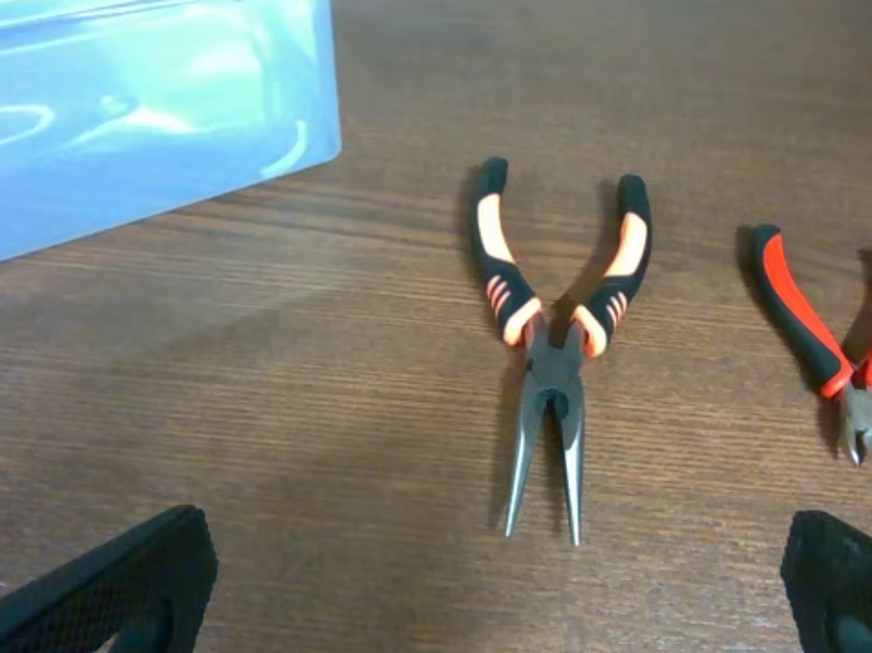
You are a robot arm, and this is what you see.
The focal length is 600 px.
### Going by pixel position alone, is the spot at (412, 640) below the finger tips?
Yes.

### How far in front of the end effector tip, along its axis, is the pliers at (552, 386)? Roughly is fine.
About 0.11 meters along the axis.

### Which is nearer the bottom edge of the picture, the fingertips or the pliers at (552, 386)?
The fingertips are closer to the bottom edge than the pliers at (552, 386).

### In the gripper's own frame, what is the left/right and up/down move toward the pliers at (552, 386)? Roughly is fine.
Move the gripper 0.02 meters right and 0.04 meters down.

